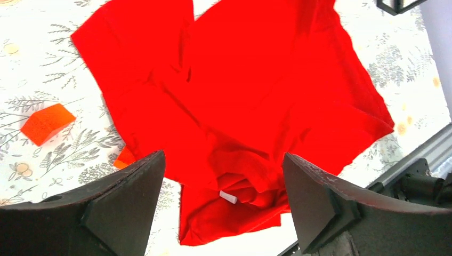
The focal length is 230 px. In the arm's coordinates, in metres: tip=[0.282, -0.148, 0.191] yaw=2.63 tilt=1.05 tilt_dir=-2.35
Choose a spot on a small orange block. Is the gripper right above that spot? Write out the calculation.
Small orange block: pixel (49, 120)
Where the gripper would land: (174, 158)
Offset right in the picture ≈ -0.134 m
Offset up in the picture ≈ 0.041 m
Picture right, in the arm's axes = (cos(yaw), sin(yaw)) = (cos(2.63), sin(2.63)) = (-0.872, 0.490)
Picture up, in the arm's axes = (-sin(yaw), cos(yaw)) = (-0.490, -0.872)
Move = offset right · picture right + offset up · picture up = -0.134 · (-0.872, 0.490) + 0.041 · (-0.490, -0.872) = (0.097, -0.101) m
New position = tip + move = (0.282, -0.148) + (0.097, -0.101) = (0.379, -0.249) m
Distance to move = √(0.097² + (-0.101)²) = 0.140 m
Lined up (within 0.02 m)? 0.140 ≥ 0.02, so no
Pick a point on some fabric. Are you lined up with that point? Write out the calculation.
Fabric: pixel (237, 87)
Where the gripper would land: (174, 158)
Offset right in the picture ≈ 0.099 m
Offset up in the picture ≈ 0.108 m
Picture right, in the arm's axes = (cos(yaw), sin(yaw)) = (cos(2.63), sin(2.63)) = (-0.872, 0.490)
Picture up, in the arm's axes = (-sin(yaw), cos(yaw)) = (-0.490, -0.872)
Move = offset right · picture right + offset up · picture up = 0.099 · (-0.872, 0.490) + 0.108 · (-0.490, -0.872) = (-0.139, -0.046) m
New position = tip + move = (0.282, -0.148) + (-0.139, -0.046) = (0.143, -0.194) m
Distance to move = √((-0.139)² + (-0.046)²) = 0.146 m
Lined up (within 0.02 m)? 0.146 ≥ 0.02, so no
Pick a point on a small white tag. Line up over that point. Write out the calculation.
Small white tag: pixel (228, 197)
Where the gripper would land: (174, 158)
Offset right in the picture ≈ 0.078 m
Offset up in the picture ≈ -0.054 m
Picture right, in the arm's axes = (cos(yaw), sin(yaw)) = (cos(2.63), sin(2.63)) = (-0.872, 0.490)
Picture up, in the arm's axes = (-sin(yaw), cos(yaw)) = (-0.490, -0.872)
Move = offset right · picture right + offset up · picture up = 0.078 · (-0.872, 0.490) + (-0.054) · (-0.490, -0.872) = (-0.042, 0.085) m
New position = tip + move = (0.282, -0.148) + (-0.042, 0.085) = (0.240, -0.063) m
Distance to move = √((-0.042)² + 0.085²) = 0.095 m
Lined up before moving (within 0.02 m)? 0.095 ≥ 0.02, so no
